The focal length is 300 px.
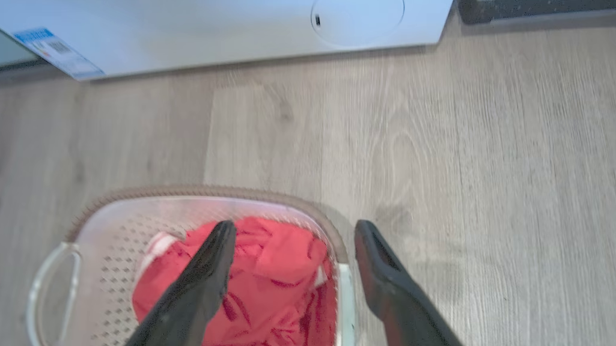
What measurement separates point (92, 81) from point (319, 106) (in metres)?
0.45

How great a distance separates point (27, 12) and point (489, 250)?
2.147 ft

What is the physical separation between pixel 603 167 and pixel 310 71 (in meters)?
0.41

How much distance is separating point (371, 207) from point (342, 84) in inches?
7.47

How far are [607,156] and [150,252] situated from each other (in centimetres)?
59.3

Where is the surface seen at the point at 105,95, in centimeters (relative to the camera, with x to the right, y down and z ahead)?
(-38.0, -14.5, 52.8)

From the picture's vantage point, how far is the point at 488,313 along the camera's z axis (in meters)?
0.36

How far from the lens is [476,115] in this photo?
41.5 centimetres

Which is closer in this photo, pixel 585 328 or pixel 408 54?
pixel 585 328

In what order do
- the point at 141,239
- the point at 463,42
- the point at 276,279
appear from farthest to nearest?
the point at 463,42 → the point at 141,239 → the point at 276,279

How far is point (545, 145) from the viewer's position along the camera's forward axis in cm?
39.4

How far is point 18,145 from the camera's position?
543 mm

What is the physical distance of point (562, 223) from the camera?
14.49 inches

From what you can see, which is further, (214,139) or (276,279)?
(214,139)

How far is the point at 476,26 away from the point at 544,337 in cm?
41.8

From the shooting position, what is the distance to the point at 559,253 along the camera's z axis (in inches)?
14.18

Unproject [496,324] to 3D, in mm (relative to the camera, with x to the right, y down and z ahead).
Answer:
(222, 179, 352)

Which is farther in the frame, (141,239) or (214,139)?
(214,139)

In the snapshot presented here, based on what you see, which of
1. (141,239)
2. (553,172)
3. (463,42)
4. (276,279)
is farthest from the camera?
(463,42)

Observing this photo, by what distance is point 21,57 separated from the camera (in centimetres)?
46.4

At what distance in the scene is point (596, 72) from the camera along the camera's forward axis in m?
0.41

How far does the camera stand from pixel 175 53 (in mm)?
435

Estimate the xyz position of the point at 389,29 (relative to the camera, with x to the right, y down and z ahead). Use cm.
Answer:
(10.3, -18.3, 38.6)
